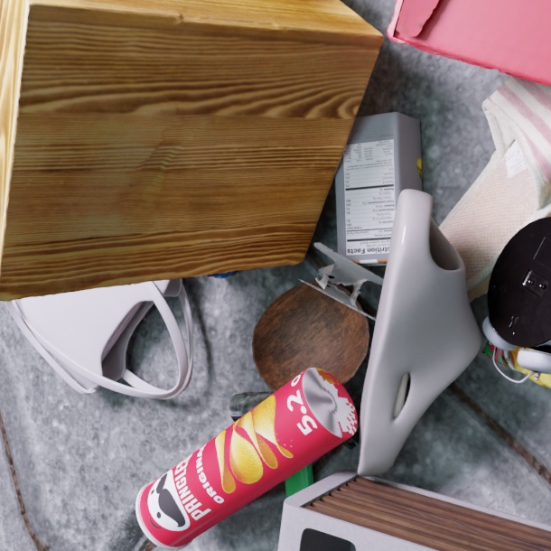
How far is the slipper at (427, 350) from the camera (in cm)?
64.9
